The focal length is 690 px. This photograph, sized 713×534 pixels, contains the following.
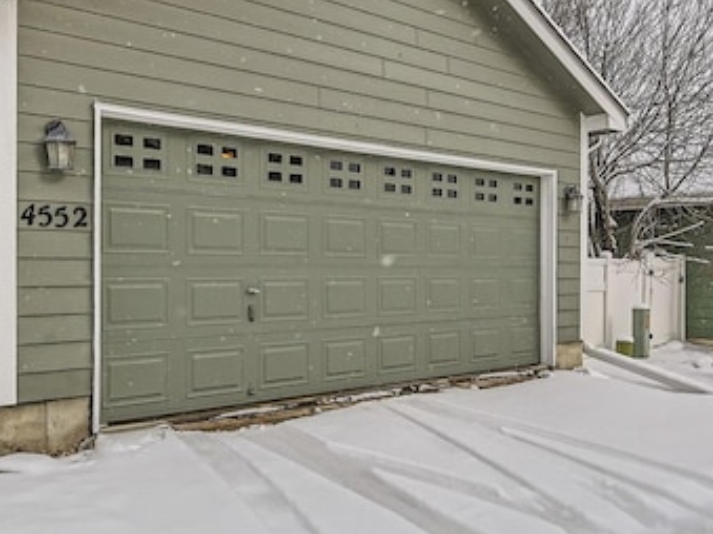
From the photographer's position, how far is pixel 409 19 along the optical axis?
6.55 meters

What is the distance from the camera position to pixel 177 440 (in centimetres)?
475

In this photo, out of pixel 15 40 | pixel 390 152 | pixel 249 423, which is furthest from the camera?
pixel 390 152

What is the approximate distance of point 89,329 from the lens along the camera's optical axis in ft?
15.7

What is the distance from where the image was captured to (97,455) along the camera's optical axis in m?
4.49

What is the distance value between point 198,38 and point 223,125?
662 mm

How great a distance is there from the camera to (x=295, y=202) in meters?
5.84

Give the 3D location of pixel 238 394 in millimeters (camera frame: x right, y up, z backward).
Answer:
(-930, -1014, -5501)

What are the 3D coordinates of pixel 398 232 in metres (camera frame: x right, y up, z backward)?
(0.41, 0.33, -6.50)

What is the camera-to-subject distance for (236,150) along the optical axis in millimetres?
5528

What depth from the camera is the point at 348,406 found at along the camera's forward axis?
5.92 m

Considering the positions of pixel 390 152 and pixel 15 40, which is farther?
pixel 390 152

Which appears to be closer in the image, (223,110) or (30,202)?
(30,202)

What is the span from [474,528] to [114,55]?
12.8 ft

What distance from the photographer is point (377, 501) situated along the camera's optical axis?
3.79m

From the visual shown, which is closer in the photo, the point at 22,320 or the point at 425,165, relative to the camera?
the point at 22,320

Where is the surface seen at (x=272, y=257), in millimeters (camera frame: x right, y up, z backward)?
(-687, 76, -5689)

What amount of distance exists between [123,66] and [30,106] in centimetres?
70

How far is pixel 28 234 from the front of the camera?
4.55m

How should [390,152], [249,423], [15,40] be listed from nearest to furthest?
[15,40] < [249,423] < [390,152]

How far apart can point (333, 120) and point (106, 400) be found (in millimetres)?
2909

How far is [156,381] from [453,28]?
444 centimetres

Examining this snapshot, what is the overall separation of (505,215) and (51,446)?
4907mm
